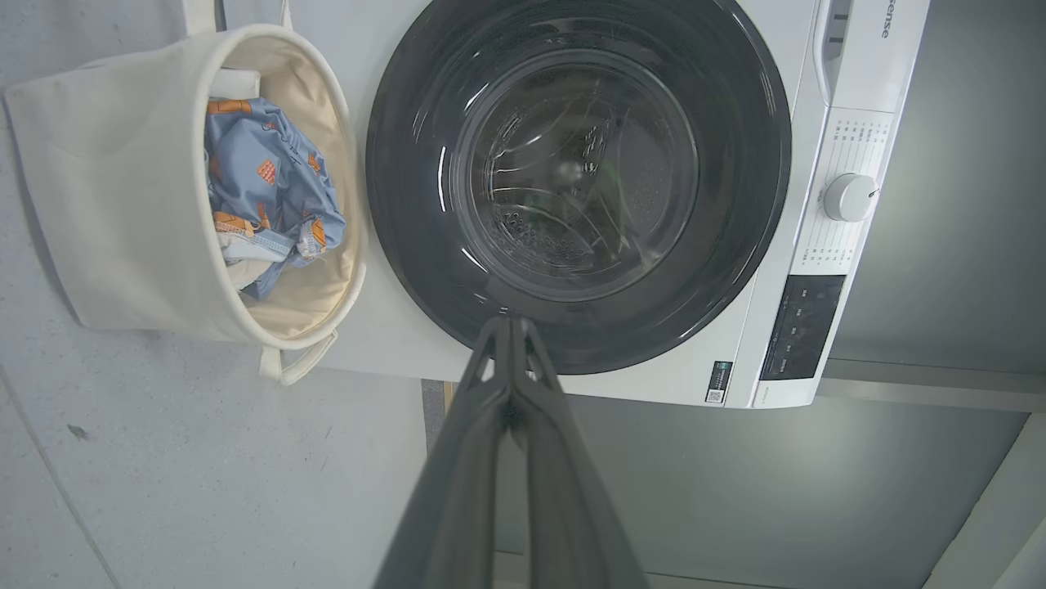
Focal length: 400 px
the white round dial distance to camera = 424 millimetres
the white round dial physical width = 48 millimetres
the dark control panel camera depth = 498 millimetres
